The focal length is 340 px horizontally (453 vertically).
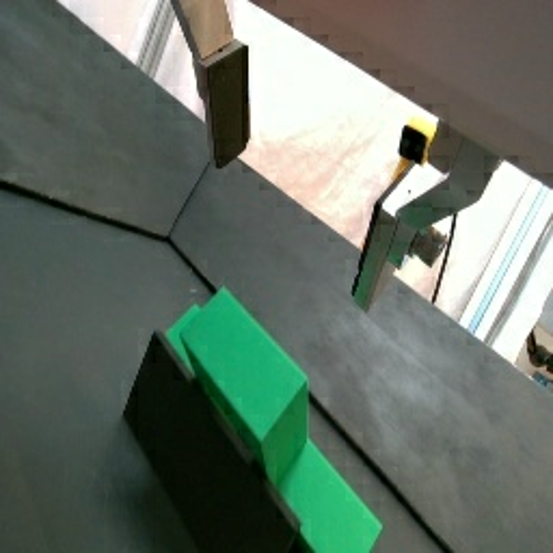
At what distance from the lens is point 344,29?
0.225 feet

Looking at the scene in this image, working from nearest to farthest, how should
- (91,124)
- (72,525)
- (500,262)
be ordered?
(72,525) < (91,124) < (500,262)

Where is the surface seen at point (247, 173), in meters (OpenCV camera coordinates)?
(-0.042, -0.146, 0.627)

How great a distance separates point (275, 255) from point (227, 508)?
1.206 feet

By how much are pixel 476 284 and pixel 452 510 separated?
27.1cm

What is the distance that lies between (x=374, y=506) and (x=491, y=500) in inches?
5.05

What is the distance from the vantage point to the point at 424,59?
0.201ft

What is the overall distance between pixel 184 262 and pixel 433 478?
1.295ft

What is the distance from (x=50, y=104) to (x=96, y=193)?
9.0 cm

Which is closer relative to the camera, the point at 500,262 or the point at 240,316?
the point at 240,316

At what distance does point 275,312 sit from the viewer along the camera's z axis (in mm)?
464

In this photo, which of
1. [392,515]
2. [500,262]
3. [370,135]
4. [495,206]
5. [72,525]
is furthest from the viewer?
[370,135]

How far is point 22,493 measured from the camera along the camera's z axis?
15.0 cm

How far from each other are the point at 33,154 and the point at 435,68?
0.446 meters

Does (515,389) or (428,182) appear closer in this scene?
(428,182)

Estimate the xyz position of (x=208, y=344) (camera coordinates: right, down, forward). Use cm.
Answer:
(-3.0, 2.4, 16.7)

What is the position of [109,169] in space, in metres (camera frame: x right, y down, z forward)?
(-0.222, -0.113, 0.464)

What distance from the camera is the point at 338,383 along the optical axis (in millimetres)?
405

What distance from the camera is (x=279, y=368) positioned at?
156mm

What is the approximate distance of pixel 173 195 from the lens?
565 mm

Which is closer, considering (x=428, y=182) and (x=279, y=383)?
(x=428, y=182)

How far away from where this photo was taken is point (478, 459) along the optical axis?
355 millimetres

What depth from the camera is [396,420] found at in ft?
1.247
